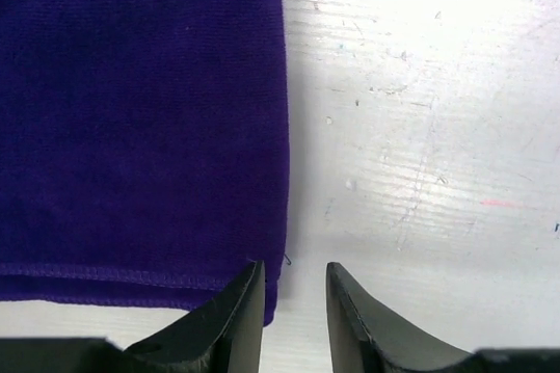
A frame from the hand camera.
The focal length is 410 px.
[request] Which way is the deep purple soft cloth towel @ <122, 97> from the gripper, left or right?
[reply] left
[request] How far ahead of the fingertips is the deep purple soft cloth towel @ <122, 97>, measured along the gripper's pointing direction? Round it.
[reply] 0.06 m
